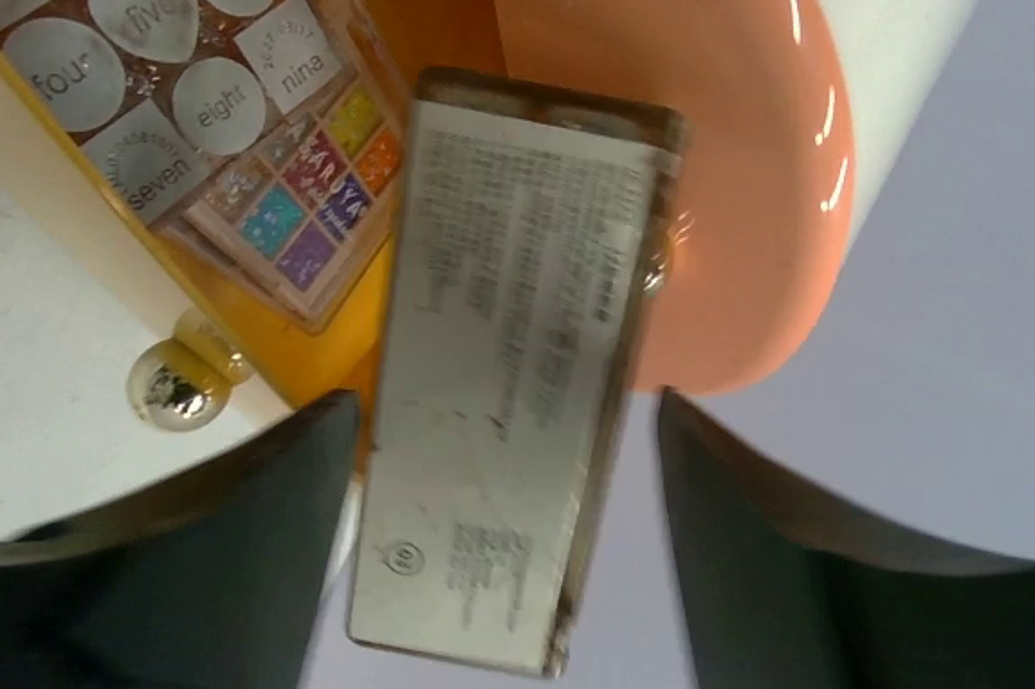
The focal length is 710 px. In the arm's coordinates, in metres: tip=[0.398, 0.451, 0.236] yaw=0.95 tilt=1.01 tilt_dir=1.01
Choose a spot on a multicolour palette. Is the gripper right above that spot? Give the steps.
Multicolour palette: at (296, 208)
Spot straight below the gripper: (504, 401)
Error right in the image ≈ 0.025 m (as if seen from straight overhead; perspective puts the point's pixel left of the landing spot)
Error up in the image ≈ -0.003 m
Image right, in the arm's axes = (cos(yaw), sin(yaw)) = (cos(0.95), sin(0.95)) = (0.582, 0.813)
Image up, in the arm's axes = (-sin(yaw), cos(yaw)) = (-0.813, 0.582)
Move = error right × image right + error up × image up = 0.025 × (0.582, 0.813) + (-0.003) × (-0.813, 0.582) = (0.017, 0.019) m
New position = tip + move = (0.398, 0.451) + (0.017, 0.019) = (0.415, 0.470) m
Distance to move = √(0.017² + 0.019²) = 0.025 m
Lined up (within 0.02 m)? 0.025 ≥ 0.02, so no
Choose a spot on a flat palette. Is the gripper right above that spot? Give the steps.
Flat palette: at (516, 330)
Spot straight below the gripper: (504, 401)
Error right in the image ≈ 0.001 m
Error up in the image ≈ 0.023 m
Image right, in the arm's axes = (cos(yaw), sin(yaw)) = (cos(0.95), sin(0.95)) = (0.582, 0.813)
Image up, in the arm's axes = (-sin(yaw), cos(yaw)) = (-0.813, 0.582)
Move = error right × image right + error up × image up = 0.001 × (0.582, 0.813) + 0.023 × (-0.813, 0.582) = (-0.018, 0.014) m
New position = tip + move = (0.398, 0.451) + (-0.018, 0.014) = (0.380, 0.465) m
Distance to move = √((-0.018)² + 0.014²) = 0.023 m
Lined up (within 0.02 m)? 0.023 ≥ 0.02, so no
